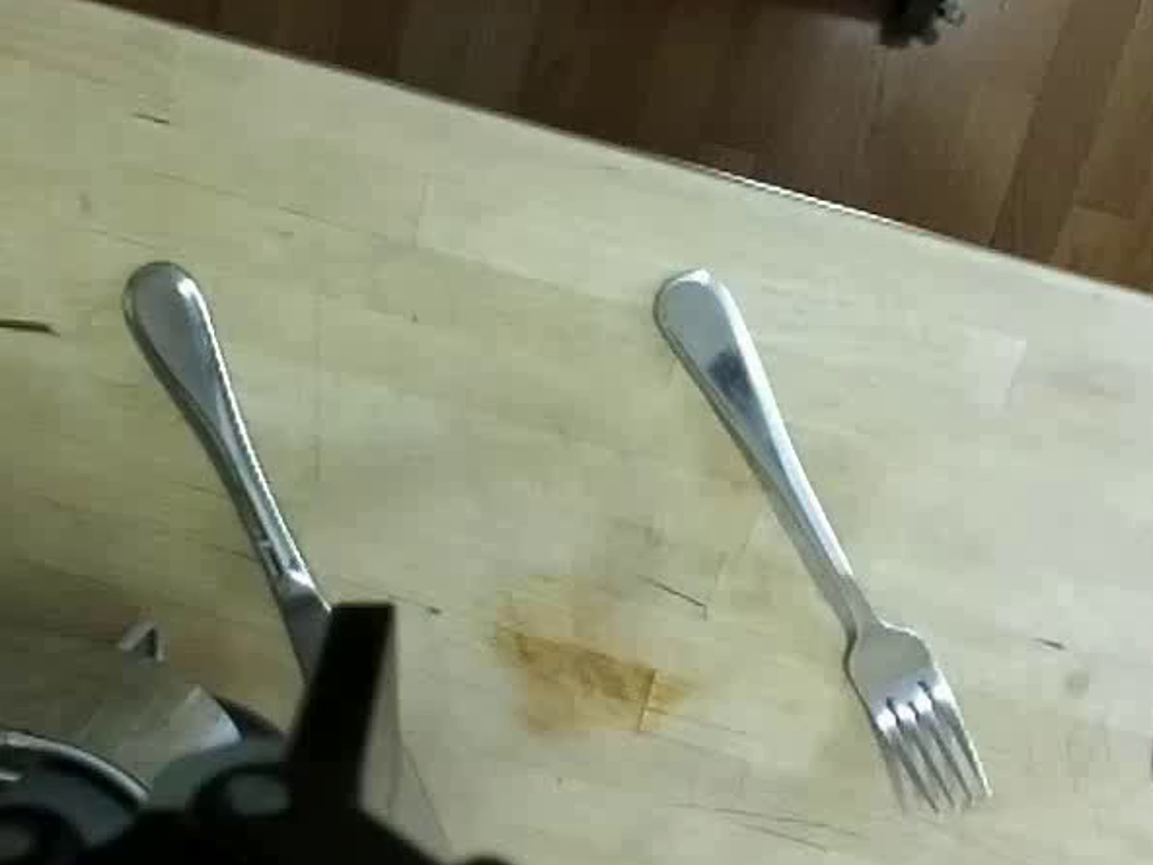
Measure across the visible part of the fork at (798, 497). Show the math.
True span ~ 20.5 cm
Endpoints: (682, 272), (958, 807)
Apparent span = sqrt((958 - 682)**2 + (807 - 272)**2) = 602 px
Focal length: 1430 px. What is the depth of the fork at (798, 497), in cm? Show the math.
Distance = focal length * true span / apparent span = 1430 * 20.5 / 602 = 48.7 cm
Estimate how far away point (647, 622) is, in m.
0.48
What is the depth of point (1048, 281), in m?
0.44
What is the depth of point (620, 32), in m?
1.26
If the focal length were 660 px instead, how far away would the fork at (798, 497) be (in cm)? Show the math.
Distance = focal length * true span / apparent span = 660 * 20.5 / 602 = 22.5 cm
